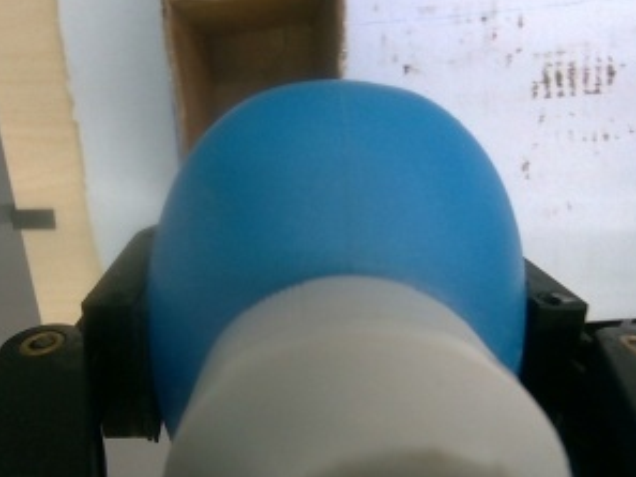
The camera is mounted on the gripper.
Input: What is the direct line distance between pixel (x=600, y=347) and pixel (x=609, y=5), in centimeters?
Output: 46.0cm
Input: Tell me the distance between pixel (x=322, y=240) and pixel (x=585, y=78). Use centimeters.
Output: 46.3cm
Input: Looking at this photo, what's the depth of pixel (x=585, y=78), in centimeters?
Output: 44.0cm
Input: Distance from camera: which is greater, pixel (x=322, y=240) or pixel (x=609, y=5)?
Output: pixel (x=609, y=5)
